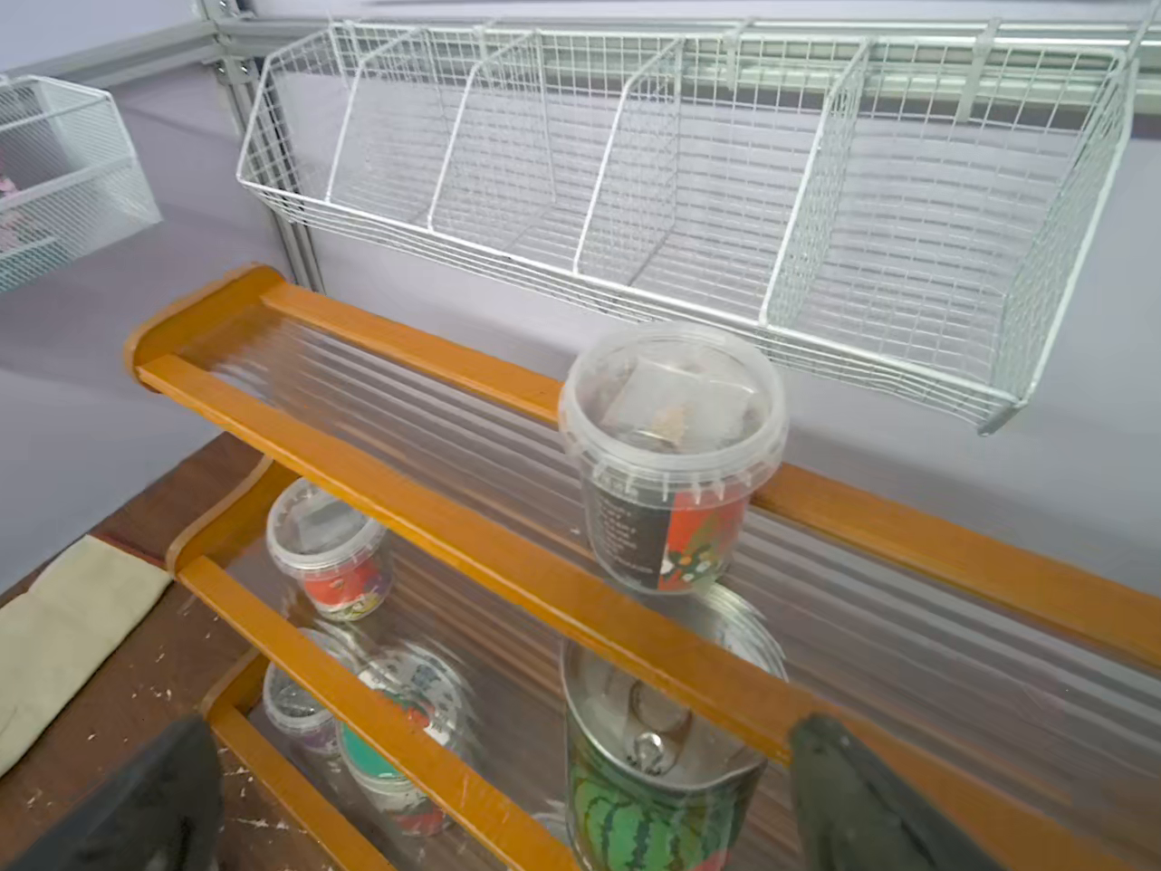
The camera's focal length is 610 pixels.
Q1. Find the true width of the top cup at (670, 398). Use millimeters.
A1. 60 mm

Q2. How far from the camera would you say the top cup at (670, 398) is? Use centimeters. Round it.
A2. 19 cm

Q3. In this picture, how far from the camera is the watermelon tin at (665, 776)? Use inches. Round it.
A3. 7 in

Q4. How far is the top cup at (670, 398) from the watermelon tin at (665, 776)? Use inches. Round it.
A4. 4 in

